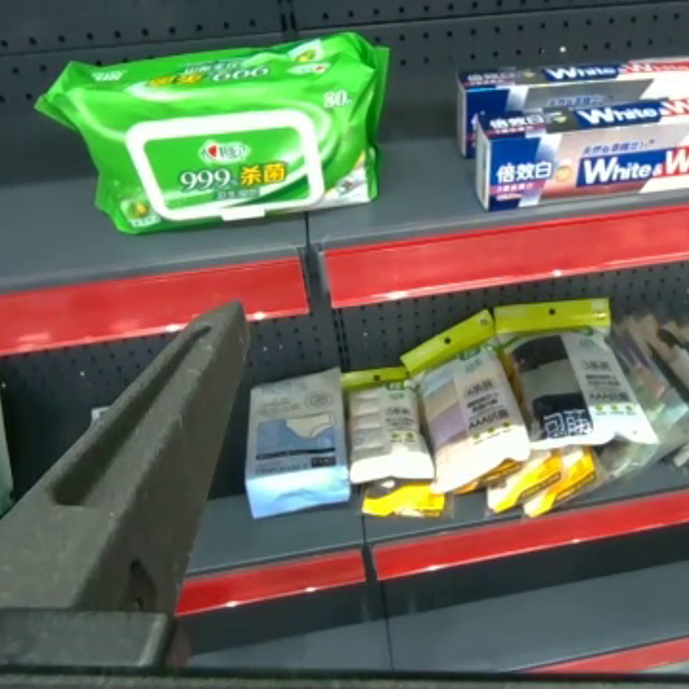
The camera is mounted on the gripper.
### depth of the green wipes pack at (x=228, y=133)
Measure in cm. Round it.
That's 38 cm.

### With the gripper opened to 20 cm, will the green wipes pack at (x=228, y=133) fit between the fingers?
yes

